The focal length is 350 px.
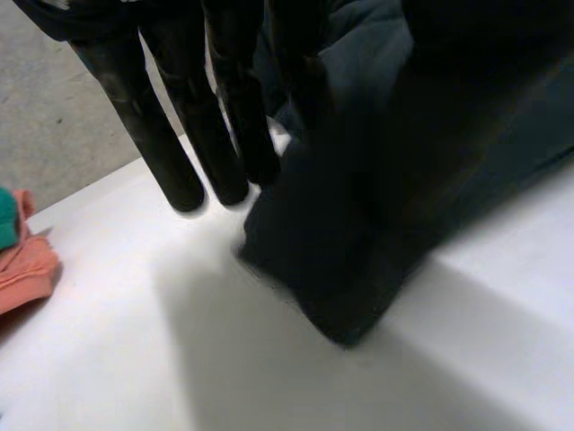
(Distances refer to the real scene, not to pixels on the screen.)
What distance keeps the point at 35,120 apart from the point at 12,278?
40.4 cm

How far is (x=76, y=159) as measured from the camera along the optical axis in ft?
1.784

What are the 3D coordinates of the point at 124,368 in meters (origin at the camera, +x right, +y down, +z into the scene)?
(-0.072, 0.068, 0.155)

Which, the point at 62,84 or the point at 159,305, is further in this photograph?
the point at 62,84

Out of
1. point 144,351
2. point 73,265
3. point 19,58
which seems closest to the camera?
point 144,351

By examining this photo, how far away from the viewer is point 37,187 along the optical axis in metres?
0.527

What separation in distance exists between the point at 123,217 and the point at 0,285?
0.376ft

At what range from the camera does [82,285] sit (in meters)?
0.220

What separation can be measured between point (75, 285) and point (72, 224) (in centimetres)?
13.0

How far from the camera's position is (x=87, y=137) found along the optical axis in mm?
544

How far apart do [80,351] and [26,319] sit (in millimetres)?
58

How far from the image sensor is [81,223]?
1.067 feet

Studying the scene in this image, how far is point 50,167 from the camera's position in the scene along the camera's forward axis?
1.738 feet

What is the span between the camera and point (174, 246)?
22.6cm

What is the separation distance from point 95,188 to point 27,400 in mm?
412

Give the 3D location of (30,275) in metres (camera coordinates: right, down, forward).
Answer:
(-0.155, 0.036, 0.212)

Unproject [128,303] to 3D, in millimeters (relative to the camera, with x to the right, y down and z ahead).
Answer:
(-86, 47, 189)

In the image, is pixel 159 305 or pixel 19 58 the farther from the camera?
pixel 19 58

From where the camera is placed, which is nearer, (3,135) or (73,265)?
(73,265)

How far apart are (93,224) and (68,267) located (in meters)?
0.075

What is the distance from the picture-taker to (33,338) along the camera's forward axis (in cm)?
18.8

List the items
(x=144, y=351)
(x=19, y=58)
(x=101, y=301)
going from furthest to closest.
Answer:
1. (x=19, y=58)
2. (x=101, y=301)
3. (x=144, y=351)

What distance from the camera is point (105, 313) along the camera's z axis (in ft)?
0.626
